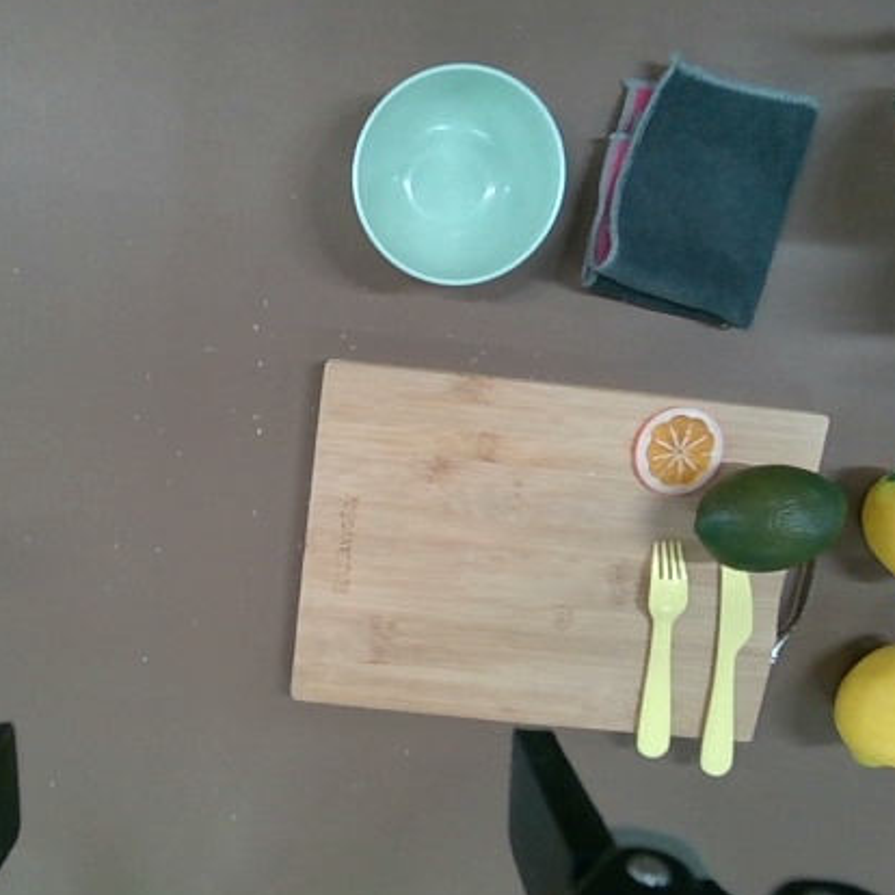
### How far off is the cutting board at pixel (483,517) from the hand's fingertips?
Straight-line range from the fingertips to the cutting board at pixel (483,517): 40.6 centimeters.

